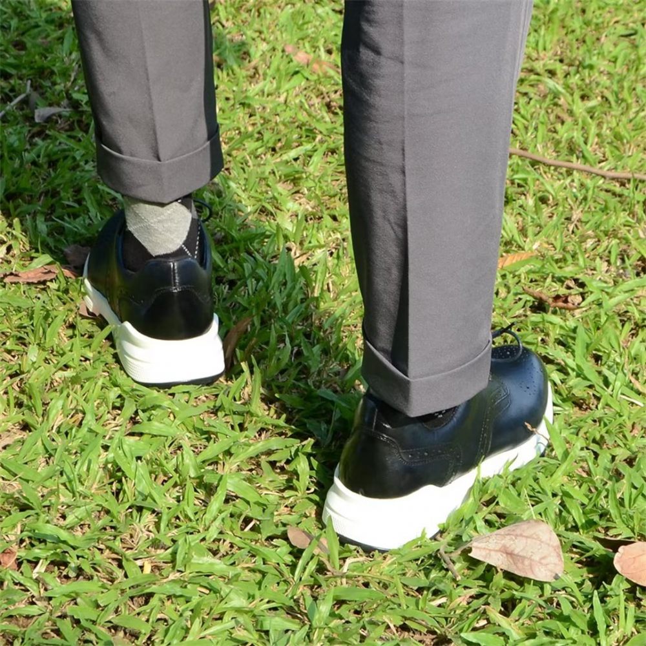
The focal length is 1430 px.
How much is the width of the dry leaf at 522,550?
About 0.05 m.
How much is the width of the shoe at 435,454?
About 0.13 m.
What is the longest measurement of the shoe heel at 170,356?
About 0.11 m.
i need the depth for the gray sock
About 1.41 m.
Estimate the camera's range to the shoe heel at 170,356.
About 1.44 m.
